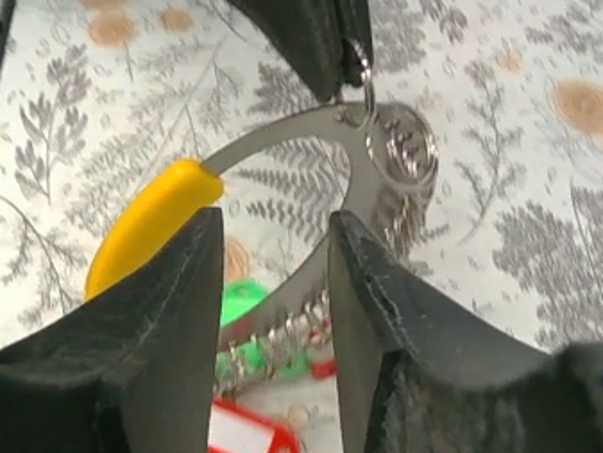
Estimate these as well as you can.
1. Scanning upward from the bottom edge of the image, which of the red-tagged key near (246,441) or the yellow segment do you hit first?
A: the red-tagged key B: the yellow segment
A
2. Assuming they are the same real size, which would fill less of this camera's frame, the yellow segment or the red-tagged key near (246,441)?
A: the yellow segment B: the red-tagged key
B
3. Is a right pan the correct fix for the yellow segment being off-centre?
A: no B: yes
A
